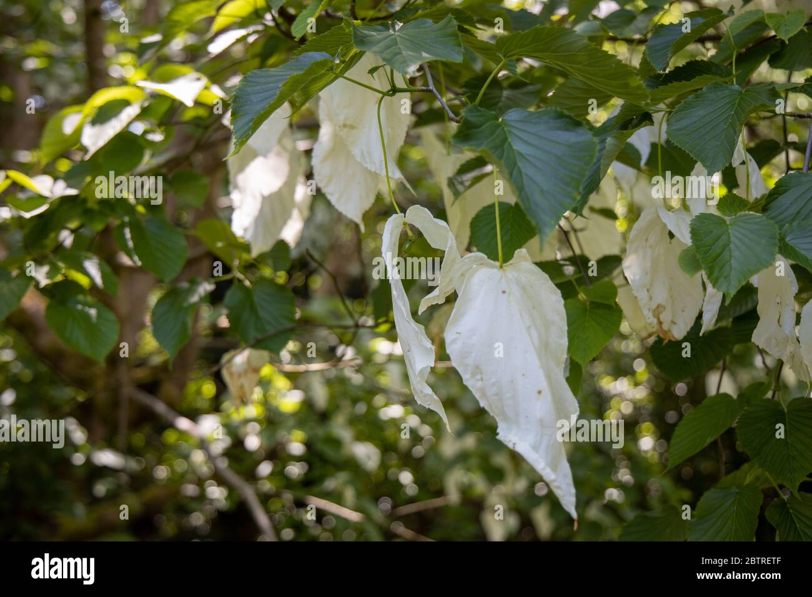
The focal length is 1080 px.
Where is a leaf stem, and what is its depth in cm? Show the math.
Location: (387, 162)
Opposite edges: (381, 97), (408, 236)
Apparent span = √((408 - 381)² + (236 - 97)²) = 142 px
Physical span ≈ 7.7 cm
Depth = focal length · physical span / apparent span = 1080 · 7.7 / 142 = 58.6 cm
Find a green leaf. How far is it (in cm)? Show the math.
Location: (574, 59)
Opposite edges: (500, 37), (647, 93)
Apparent span = √((647 - 500)² + (93 - 37)²) = 157 px
Physical span ≈ 8.0 cm
Depth = focal length · physical span / apparent span = 1080 · 8.0 / 157 = 55.0 cm
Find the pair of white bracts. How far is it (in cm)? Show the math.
Location: (495, 345)
Opposite edges: (409, 208), (575, 518)
Apparent span = √((575 - 409)² + (518 - 208)²) = 352 px
Physical span ≈ 16.4 cm
Depth = focal length · physical span / apparent span = 1080 · 16.4 / 352 = 50.3 cm
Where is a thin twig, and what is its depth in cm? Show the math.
Location: (214, 461)
Opposite edges: (137, 388), (276, 540)
Apparent span = √((276 - 137)² + (540 - 388)²) = 206 px
Physical span ≈ 25.3 cm
Depth = focal length · physical span / apparent span = 1080 · 25.3 / 206 = 132.6 cm
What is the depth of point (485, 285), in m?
0.519
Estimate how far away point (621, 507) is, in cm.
167.2
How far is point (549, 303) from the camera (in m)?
0.520
